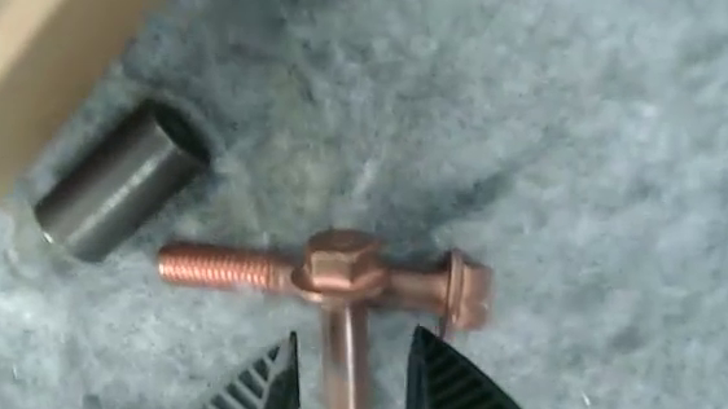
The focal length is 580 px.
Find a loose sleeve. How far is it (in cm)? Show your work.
Location: (118, 194)
Edges: (51, 241), (190, 121)
Size in the image = √((190 - 51)² + (241 - 121)²) = 184 px
Physical size ≈ 3.9 cm
Depth = focal length × physical size / size in the image = 580 × 3.9 / 184 = 12.3 cm
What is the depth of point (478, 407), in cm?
10.3
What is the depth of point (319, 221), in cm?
13.3
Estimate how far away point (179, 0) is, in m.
0.12
